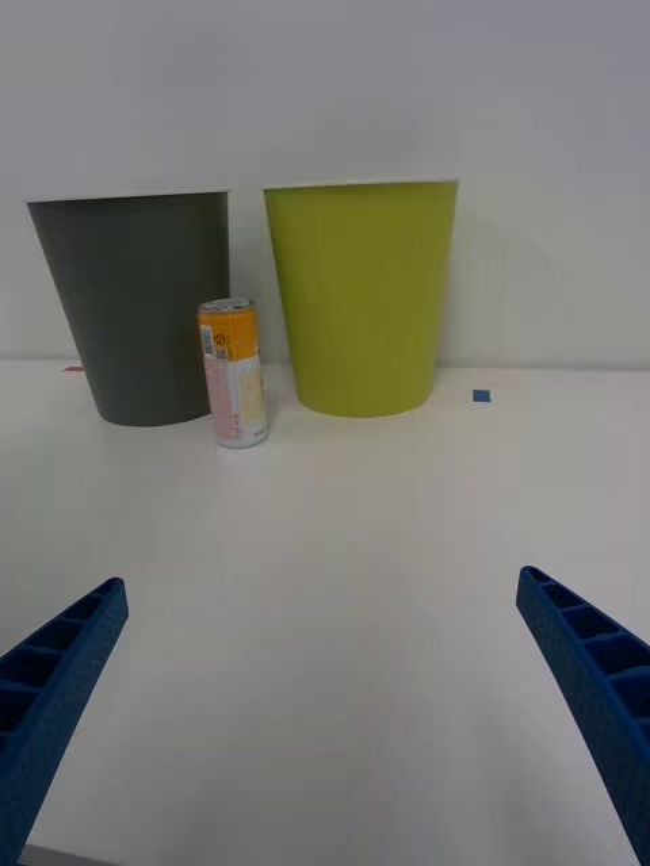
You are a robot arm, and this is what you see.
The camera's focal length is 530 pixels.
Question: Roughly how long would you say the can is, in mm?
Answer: Probably 138 millimetres.

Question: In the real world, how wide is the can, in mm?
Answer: It's about 49 millimetres across.

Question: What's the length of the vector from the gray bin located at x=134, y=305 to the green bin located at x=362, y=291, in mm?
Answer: That's roughly 218 millimetres.

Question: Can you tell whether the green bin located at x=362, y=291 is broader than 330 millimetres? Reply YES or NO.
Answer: NO

